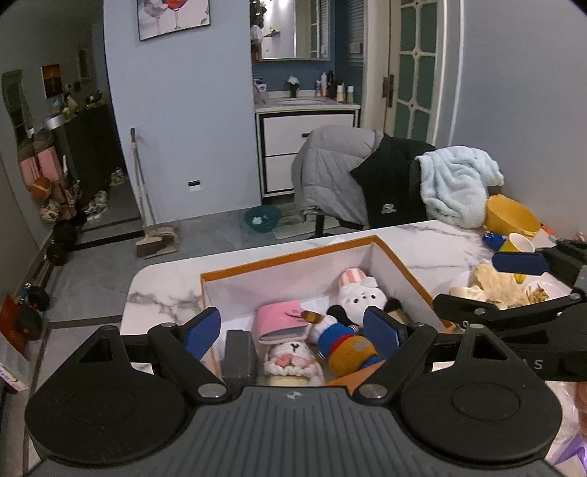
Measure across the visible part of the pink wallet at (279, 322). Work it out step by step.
Actual size ≈ 7.0 cm
Edges: (256, 326), (303, 319)
Size in pixels = sqrt((303 - 256)^2 + (326 - 319)^2) = 48 px
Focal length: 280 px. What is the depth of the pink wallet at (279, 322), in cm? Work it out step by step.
Depth = focal length * actual size / size in pixels = 280 * 7.0 / 48 = 40.8 cm
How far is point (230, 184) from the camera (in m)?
1.898
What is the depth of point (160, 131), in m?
1.492
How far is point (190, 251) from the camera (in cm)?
175.6
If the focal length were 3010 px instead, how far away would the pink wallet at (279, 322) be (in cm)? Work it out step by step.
Depth = focal length * actual size / size in pixels = 3010 * 7.0 / 48 = 439.0 cm
